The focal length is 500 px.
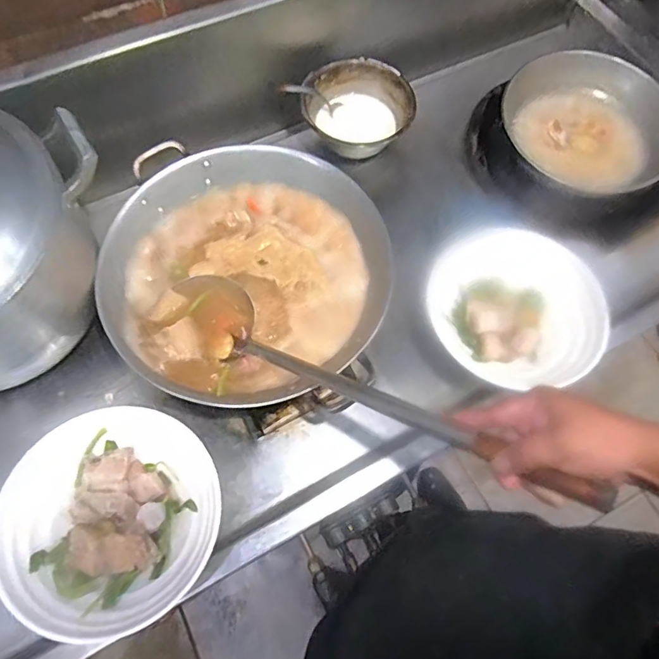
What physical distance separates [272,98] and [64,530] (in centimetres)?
71.2

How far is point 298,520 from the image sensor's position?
60.7 cm

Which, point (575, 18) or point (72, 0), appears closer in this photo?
point (72, 0)

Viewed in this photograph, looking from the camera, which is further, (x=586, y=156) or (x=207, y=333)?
(x=586, y=156)

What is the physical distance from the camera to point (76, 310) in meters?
0.61

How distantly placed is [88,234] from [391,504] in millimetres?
521

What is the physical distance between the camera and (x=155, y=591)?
51.6 centimetres

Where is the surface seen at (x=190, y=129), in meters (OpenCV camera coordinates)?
(-0.227, -0.327, 0.818)

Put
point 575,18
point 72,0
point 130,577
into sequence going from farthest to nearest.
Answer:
1. point 575,18
2. point 72,0
3. point 130,577

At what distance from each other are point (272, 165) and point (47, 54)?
1.014 feet

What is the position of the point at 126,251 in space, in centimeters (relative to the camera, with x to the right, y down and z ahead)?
(-26.4, -10.2, 65.3)

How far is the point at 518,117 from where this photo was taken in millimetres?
808

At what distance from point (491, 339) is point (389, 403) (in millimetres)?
256

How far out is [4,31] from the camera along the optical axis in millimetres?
592

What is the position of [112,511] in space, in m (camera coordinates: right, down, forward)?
(-0.235, 0.198, 0.544)

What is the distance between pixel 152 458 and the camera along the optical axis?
1.955 ft

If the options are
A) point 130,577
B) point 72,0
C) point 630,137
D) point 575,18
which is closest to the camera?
point 130,577

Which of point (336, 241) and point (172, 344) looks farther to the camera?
point (336, 241)

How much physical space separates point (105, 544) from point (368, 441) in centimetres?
32.6

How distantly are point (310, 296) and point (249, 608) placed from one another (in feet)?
3.16

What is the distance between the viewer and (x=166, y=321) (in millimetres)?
619

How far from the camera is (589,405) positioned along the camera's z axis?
0.40m

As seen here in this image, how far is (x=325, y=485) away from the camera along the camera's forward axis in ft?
2.10
